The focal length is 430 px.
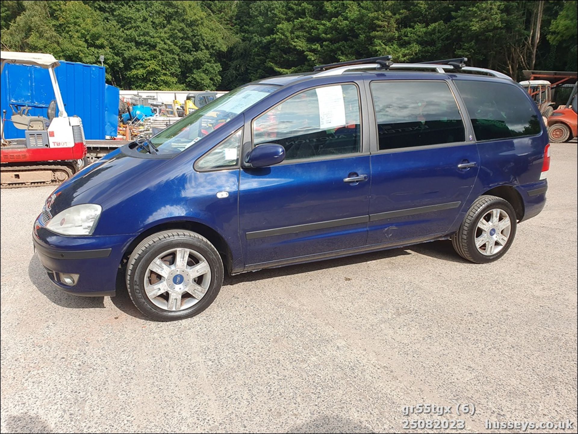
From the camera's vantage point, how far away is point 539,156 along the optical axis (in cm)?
463

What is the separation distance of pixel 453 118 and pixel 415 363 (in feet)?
8.10

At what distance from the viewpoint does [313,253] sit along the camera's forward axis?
12.7 ft

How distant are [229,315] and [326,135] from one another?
67.5 inches

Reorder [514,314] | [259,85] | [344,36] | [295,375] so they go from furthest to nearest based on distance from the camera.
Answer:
[344,36] → [259,85] → [514,314] → [295,375]

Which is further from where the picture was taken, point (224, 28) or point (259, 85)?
point (224, 28)

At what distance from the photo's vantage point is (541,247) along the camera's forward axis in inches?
199

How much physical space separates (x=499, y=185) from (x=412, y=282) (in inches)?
56.2

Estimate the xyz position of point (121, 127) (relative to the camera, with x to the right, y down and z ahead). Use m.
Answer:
(-6.51, -3.47, 16.81)

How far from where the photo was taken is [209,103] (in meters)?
4.54

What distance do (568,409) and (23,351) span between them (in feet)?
11.4

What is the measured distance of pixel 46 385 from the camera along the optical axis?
2652 millimetres

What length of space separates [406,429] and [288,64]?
47454 millimetres

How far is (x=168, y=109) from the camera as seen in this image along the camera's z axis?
24781 mm

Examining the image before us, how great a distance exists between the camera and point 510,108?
4562mm

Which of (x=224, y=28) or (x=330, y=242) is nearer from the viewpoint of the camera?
(x=330, y=242)

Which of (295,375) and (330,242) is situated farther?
(330,242)

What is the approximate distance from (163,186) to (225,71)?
5524 centimetres

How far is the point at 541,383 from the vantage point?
106 inches

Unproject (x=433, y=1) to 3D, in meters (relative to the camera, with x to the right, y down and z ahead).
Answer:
(10.56, -15.65, 31.44)

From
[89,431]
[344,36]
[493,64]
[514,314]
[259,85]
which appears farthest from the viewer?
[344,36]

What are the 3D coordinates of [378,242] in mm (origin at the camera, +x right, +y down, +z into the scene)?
(848, 240, 4102)

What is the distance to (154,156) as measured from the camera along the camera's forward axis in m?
3.55
